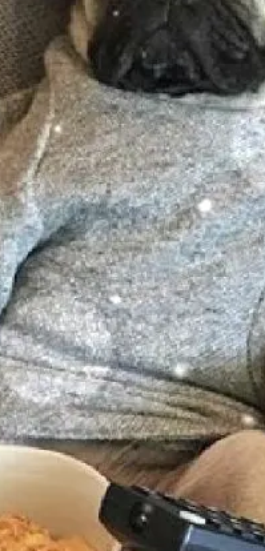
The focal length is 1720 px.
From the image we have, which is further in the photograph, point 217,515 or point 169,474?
point 169,474

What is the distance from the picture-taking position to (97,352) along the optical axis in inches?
44.0

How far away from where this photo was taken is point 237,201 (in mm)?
1086

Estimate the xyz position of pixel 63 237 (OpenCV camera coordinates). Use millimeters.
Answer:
(-46, -25, 1149)

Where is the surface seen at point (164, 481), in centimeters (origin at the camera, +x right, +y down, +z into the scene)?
(2, 13, 107)

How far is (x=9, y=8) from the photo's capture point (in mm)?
1266

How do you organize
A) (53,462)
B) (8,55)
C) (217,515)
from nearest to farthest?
(217,515) → (53,462) → (8,55)

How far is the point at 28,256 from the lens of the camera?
117cm

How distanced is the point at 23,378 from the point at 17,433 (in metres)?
0.04

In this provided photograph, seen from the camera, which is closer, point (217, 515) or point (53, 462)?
point (217, 515)

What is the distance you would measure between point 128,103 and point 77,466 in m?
0.26

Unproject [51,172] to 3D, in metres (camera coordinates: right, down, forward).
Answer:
(-0.05, -0.07, 1.13)

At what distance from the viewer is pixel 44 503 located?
3.29ft

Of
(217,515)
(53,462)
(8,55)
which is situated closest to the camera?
(217,515)

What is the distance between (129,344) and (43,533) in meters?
0.17

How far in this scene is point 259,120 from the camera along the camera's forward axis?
1.10m

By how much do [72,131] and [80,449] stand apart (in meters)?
0.21

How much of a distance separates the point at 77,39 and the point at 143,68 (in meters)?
0.12

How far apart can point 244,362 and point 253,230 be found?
0.08m

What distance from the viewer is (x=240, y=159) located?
1091 millimetres

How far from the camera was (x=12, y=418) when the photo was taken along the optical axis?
1107 mm

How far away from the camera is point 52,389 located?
1113 mm

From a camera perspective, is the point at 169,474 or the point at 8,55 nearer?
the point at 169,474
